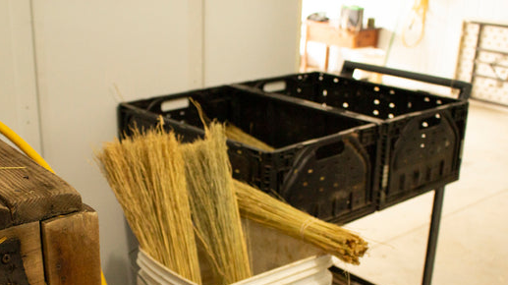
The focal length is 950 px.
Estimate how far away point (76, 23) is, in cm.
205.4
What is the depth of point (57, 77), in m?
2.061
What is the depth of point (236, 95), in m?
2.389
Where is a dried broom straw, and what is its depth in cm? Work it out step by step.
Position in the image: (216, 206)
Edge pixels: (206, 126), (230, 283)
Size in pixels = sqrt((230 - 206)**2 + (283 - 126)**2) = 159 px
Actual size ~ 31.7 cm
Distance = focal length * actual size / size in pixels = 950 * 31.7 / 159 = 189.4 cm
